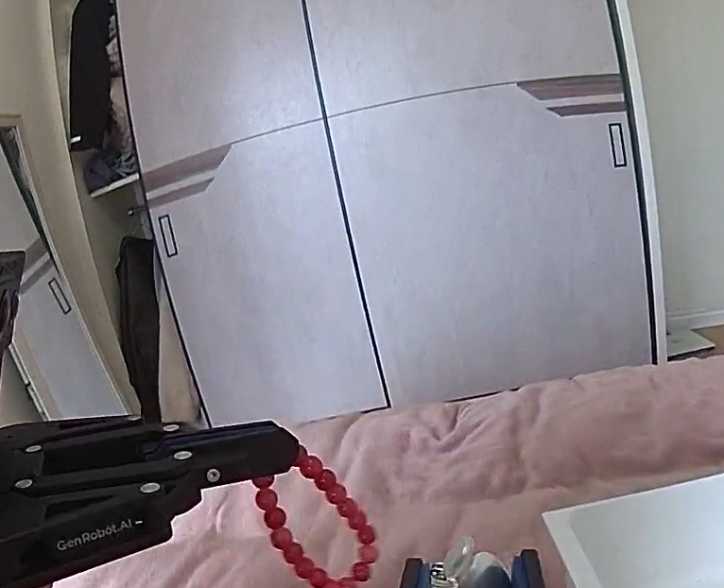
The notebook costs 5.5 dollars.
between the spot seen at <474, 585> and the spot at <673, 302> which is further from camera
The spot at <673, 302>
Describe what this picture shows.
A black gripper holds up a string of red beads over a pink bedspread, with a large pale sliding-door wardrobe behind it and a white container at the lower right.
How far into the scene is the spot at <472, 265>, counting from the camera? Report lengths in meters.
About 1.69 m
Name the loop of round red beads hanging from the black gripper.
It looks like a beaded bracelet.
0.76 m: is the wardrobe seen at <427, 127> farther than that from the camera?
Yes
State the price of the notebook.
5.5 dollars
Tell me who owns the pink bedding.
I can't tell who owns the bedding from the photo.
The wardrobe seen at <427, 127> is how far from the spot seen at <474, 585>? Report lengths in meters.
About 1.61 m
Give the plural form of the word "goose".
The plural of "goose" is "geese".
